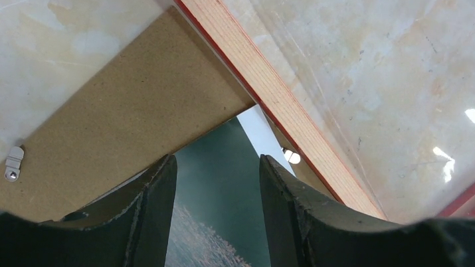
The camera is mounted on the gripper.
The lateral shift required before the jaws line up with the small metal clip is 0.119 m to the left.
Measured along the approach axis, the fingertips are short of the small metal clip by 0.013 m.
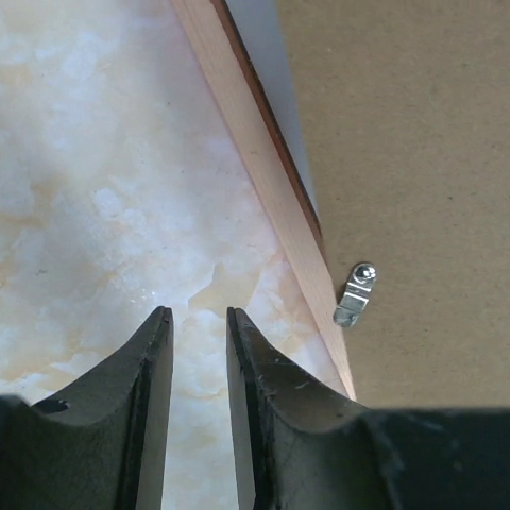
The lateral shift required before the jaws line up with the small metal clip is 0.051 m to the right.
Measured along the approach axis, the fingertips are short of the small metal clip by 0.005 m.
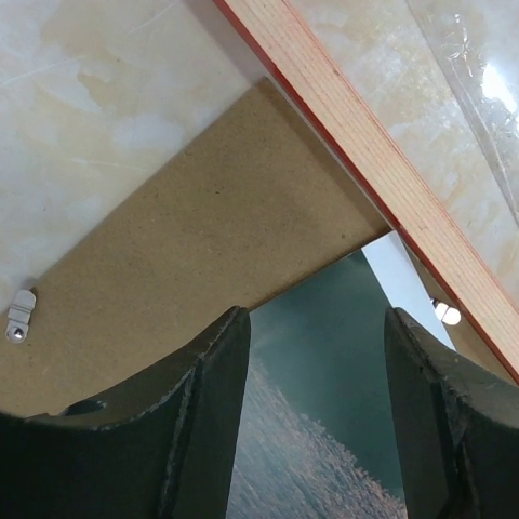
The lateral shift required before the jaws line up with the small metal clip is 0.113 m to the left.
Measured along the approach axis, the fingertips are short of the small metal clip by 0.021 m.
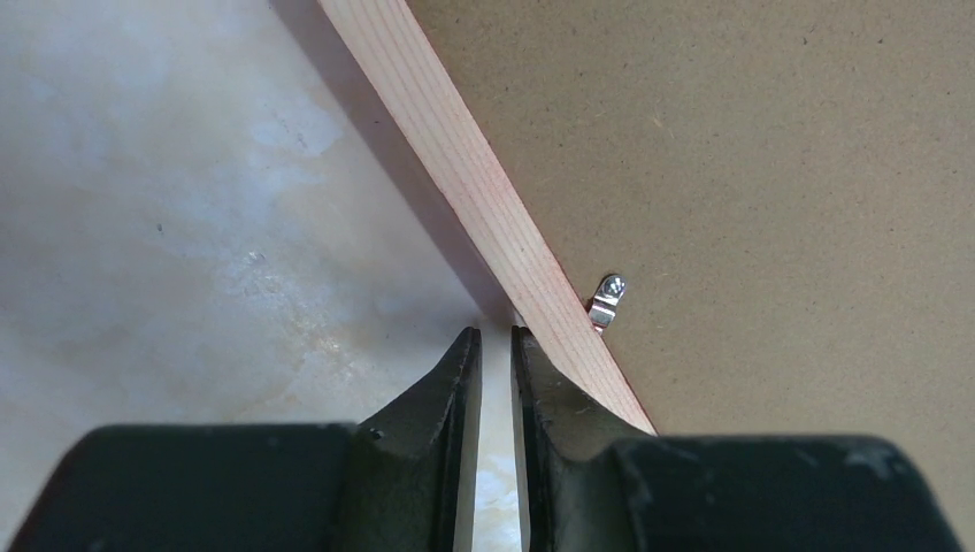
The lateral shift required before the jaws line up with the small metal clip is 0.034 m to the right.
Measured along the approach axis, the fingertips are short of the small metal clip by 0.011 m.
